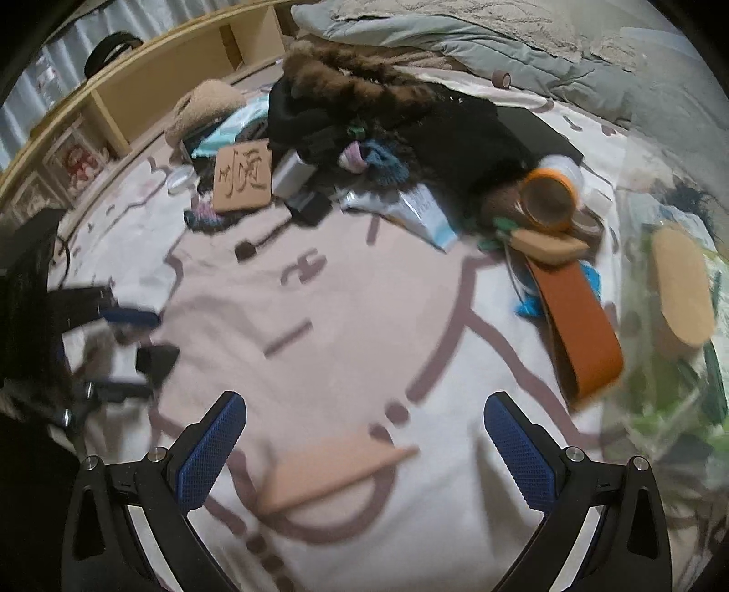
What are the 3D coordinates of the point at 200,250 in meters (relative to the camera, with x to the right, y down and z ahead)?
(-0.157, -0.060, 0.228)

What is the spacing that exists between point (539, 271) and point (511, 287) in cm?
2.6

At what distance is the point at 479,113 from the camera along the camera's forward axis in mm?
169

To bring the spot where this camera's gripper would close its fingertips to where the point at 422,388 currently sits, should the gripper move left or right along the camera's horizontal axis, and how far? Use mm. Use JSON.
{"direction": "right", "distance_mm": 29}

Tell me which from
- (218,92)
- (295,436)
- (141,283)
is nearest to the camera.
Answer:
(295,436)

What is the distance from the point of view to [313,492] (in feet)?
0.404

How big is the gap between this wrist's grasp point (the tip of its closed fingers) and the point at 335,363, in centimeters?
3.8

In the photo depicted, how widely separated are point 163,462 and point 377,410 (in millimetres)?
109

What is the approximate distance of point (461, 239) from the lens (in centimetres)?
19.6

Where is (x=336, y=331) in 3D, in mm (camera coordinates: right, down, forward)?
(-19, 11, 171)

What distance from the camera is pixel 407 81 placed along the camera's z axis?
221mm

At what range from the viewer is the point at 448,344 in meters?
0.159

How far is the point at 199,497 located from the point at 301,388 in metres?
0.097

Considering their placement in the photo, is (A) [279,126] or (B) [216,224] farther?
(B) [216,224]

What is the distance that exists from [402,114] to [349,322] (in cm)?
18.1

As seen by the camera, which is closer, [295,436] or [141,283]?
[295,436]

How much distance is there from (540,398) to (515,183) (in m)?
0.145

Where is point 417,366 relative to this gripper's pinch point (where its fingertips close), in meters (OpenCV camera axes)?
(0.027, -0.007, 0.026)

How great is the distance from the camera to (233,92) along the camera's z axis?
1.075 ft

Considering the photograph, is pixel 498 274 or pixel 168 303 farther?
pixel 168 303

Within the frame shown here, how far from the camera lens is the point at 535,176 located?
0.145 m

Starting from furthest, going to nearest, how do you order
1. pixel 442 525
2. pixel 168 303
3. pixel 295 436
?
pixel 168 303 → pixel 295 436 → pixel 442 525

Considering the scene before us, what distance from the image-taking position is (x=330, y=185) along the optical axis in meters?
0.234

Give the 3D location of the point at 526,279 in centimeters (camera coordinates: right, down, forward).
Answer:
(10.4, -2.2, 16.1)

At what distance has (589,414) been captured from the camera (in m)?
0.118

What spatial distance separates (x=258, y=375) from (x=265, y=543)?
103 millimetres

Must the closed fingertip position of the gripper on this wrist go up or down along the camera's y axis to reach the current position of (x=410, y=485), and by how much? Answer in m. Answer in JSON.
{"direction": "down", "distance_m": 0.049}
